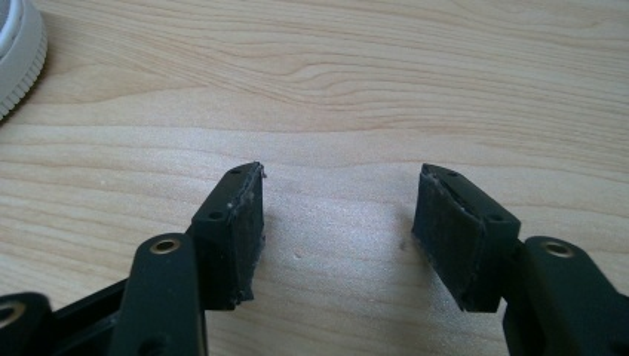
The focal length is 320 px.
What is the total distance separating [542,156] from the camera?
0.405 feet

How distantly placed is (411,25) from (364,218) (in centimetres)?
10.9

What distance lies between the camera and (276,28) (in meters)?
0.159

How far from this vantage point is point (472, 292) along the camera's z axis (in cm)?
7.0

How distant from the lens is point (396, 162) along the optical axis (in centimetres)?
12.1

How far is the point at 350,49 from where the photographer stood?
0.152m

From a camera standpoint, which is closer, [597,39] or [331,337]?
[331,337]

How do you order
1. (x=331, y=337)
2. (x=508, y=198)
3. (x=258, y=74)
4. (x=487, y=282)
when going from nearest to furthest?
(x=487, y=282)
(x=331, y=337)
(x=508, y=198)
(x=258, y=74)

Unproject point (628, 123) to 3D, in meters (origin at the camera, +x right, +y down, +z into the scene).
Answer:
(0.129, -0.022, 0.132)

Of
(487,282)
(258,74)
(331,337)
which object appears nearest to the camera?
(487,282)

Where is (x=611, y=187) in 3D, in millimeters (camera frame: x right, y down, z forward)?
(109, 4, 117)

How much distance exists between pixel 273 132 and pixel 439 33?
0.327 ft

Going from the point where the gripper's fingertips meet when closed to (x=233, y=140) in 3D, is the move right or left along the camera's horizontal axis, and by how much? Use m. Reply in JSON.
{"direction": "left", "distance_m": 0.040}

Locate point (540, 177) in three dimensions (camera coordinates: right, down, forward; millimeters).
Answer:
(84, 0, 119)

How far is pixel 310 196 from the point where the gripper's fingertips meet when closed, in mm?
10

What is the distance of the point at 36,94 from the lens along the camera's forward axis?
0.447ft

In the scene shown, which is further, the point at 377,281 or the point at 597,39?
the point at 597,39

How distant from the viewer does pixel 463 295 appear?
0.072 meters

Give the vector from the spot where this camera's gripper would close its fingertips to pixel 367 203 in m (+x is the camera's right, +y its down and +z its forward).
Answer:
(0.010, 0.003, 0.000)

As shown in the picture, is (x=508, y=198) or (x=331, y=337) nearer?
(x=331, y=337)

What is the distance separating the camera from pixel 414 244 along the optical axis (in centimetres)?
10.6

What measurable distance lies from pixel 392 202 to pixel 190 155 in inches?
3.02

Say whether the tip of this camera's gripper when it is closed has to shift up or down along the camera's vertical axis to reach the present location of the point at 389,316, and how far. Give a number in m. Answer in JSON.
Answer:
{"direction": "down", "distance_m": 0.034}

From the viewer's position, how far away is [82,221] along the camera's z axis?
108 mm

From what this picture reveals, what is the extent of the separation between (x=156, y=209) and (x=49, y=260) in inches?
1.37

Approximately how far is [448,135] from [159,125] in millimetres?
115

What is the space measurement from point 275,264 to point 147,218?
0.047m
